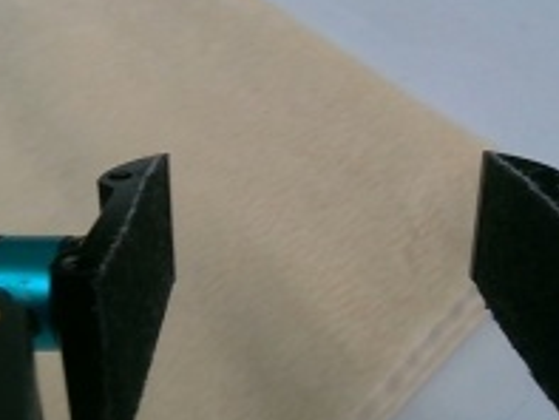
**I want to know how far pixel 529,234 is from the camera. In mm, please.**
91

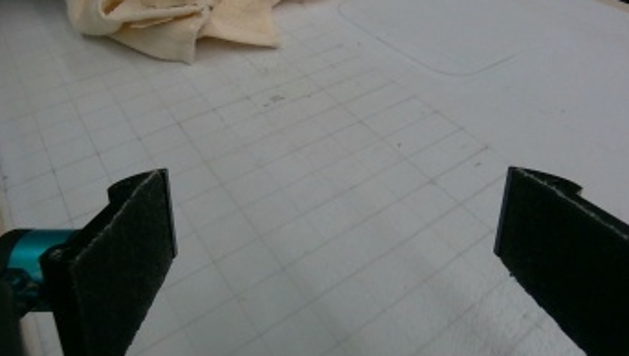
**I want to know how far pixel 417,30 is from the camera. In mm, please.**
330

